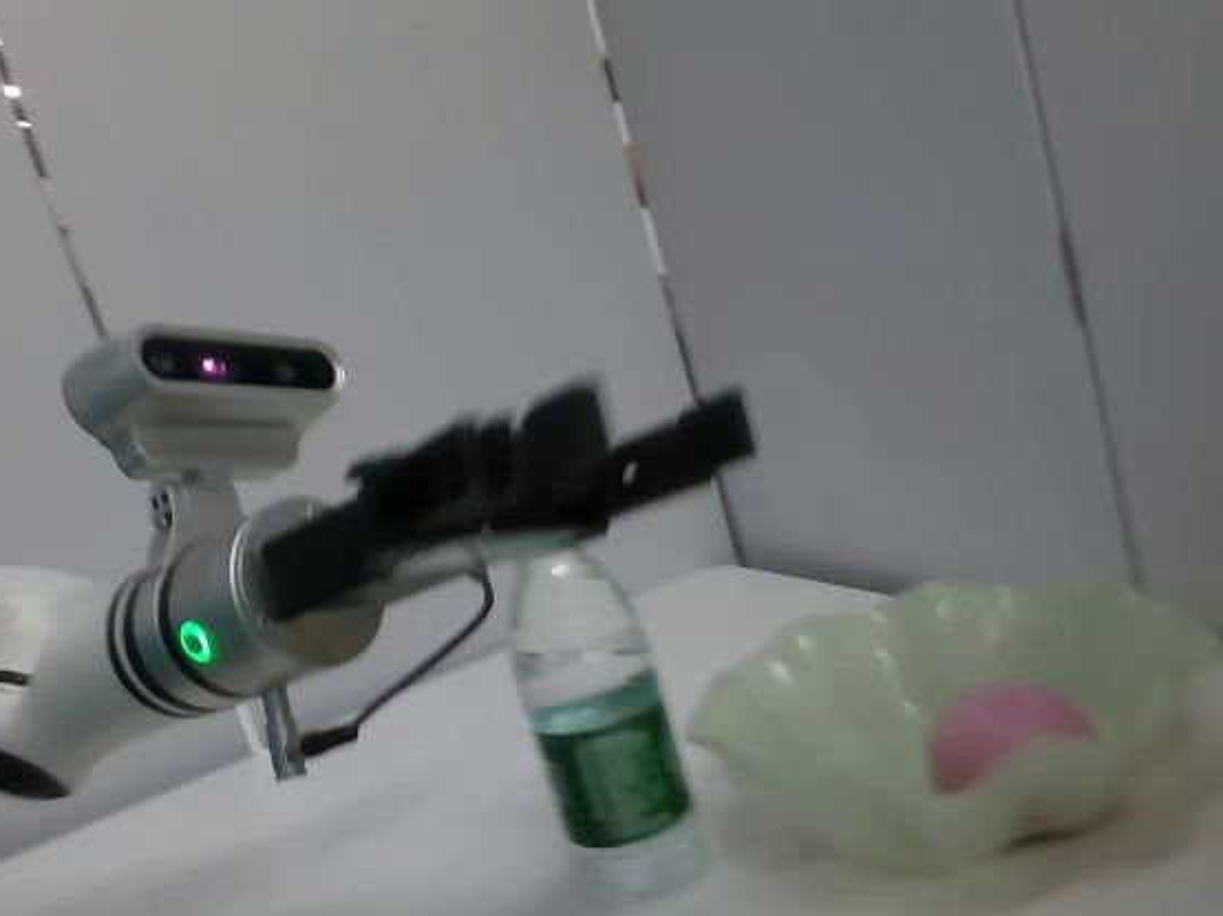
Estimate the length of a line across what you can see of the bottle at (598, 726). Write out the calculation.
Actual size ≈ 5.6 cm
Edges: (536, 744), (664, 708)
Size in the image = √((664 - 536)² + (744 - 708)²) = 133 px
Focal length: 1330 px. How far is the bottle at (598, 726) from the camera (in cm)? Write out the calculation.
Distance from the camera = focal length × actual size / size in the image = 1330 × 5.6 / 133 = 56.0 cm
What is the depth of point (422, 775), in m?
0.789
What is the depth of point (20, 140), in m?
0.836
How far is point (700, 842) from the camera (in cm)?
58.7
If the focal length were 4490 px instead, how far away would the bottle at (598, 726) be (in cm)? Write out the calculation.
Distance from the camera = focal length × actual size / size in the image = 4490 × 5.6 / 133 = 189.1 cm
